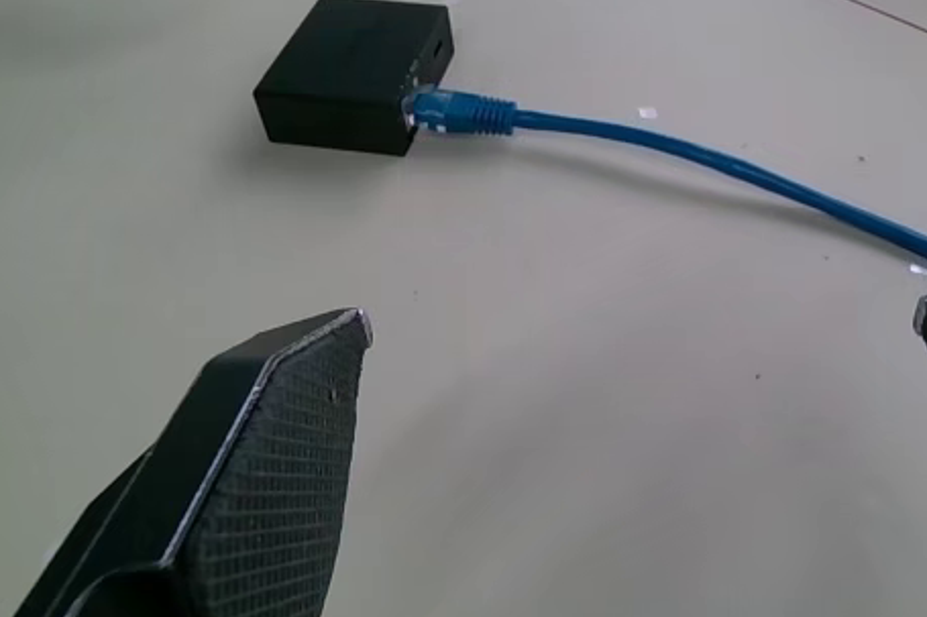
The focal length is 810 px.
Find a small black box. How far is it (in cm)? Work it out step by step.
Pixel: (357, 55)
Endpoints: (275, 64), (436, 82)
Span in the image = √((436 - 275)² + (82 - 64)²) = 162 px
Physical span ≈ 4.6 cm
Depth = focal length × physical span / span in the image = 810 × 4.6 / 162 = 23.0 cm
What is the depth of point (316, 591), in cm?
8.0
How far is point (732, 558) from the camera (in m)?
0.14
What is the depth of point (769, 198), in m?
0.20
